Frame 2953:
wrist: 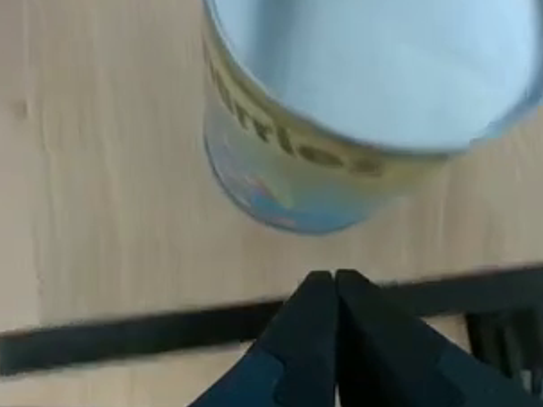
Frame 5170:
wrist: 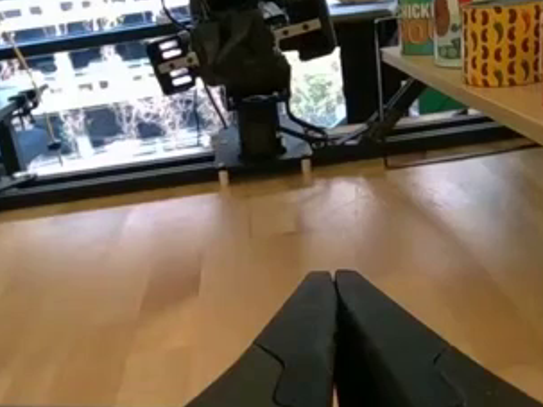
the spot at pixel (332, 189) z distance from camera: 26.7in
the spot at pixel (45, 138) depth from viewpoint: 126.8in
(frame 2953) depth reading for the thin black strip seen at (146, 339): 5.7in
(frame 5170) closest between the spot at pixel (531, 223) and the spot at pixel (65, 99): the spot at pixel (531, 223)
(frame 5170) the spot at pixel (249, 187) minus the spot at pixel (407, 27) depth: 4.7in
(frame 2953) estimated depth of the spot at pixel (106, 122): 7.3in
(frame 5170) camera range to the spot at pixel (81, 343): 17.4in
